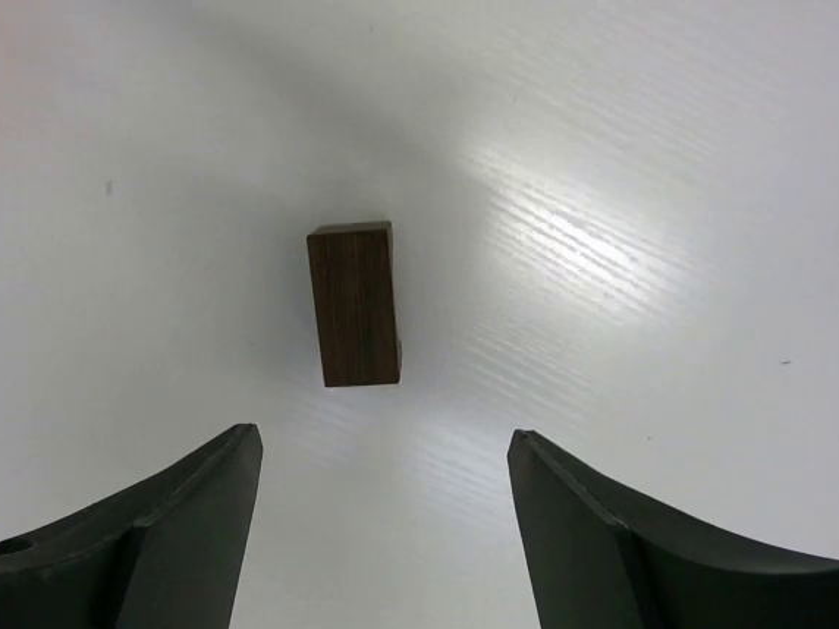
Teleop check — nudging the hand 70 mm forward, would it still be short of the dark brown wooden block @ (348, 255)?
Yes.
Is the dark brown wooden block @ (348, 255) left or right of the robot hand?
left
